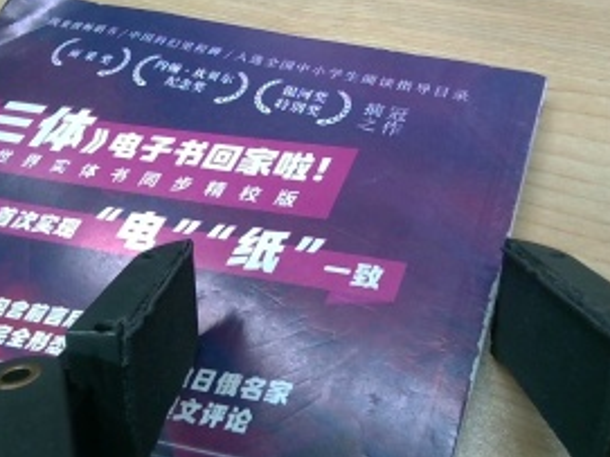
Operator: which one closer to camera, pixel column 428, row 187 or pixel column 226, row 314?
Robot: pixel column 226, row 314
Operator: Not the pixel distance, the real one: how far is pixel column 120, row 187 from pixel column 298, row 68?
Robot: approx. 6.3 cm
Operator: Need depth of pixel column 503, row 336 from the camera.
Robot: approx. 8.7 cm
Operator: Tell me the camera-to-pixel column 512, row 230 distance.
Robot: approx. 10.9 cm
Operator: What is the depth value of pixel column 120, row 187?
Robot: approx. 13.1 cm
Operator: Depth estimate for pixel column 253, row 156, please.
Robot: approx. 13.1 cm
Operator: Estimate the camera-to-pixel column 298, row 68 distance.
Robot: approx. 14.9 cm
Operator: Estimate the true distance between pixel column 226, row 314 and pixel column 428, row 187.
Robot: approx. 5.7 cm
